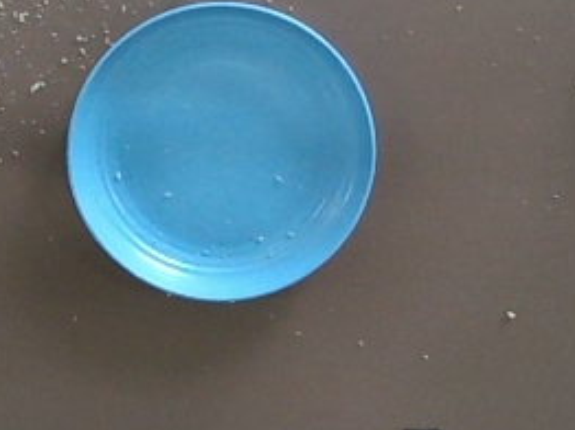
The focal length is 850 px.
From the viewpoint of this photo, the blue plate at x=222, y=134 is 56.3 centimeters away.
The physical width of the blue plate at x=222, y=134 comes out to 19.6 centimeters.
